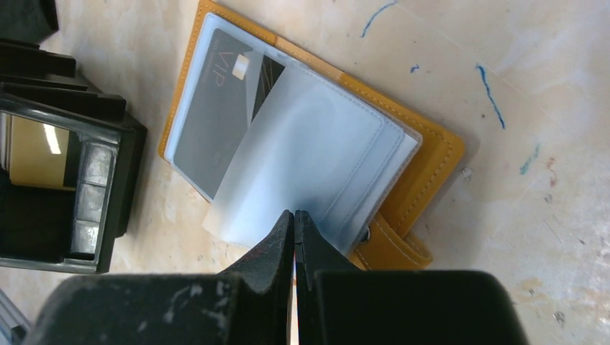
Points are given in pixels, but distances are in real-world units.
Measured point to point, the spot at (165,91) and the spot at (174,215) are 3.4 in apart.
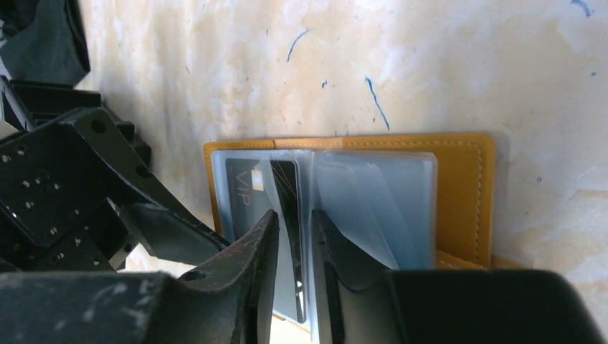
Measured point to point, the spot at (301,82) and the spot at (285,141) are 1.2 in apart.
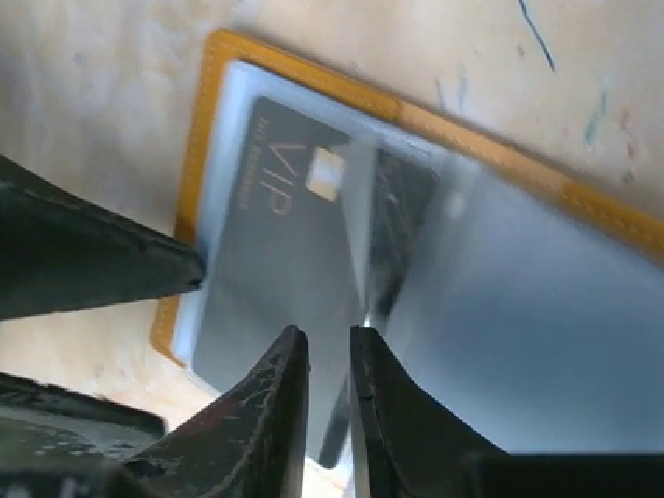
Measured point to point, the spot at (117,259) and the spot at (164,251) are 0.5 in apart.
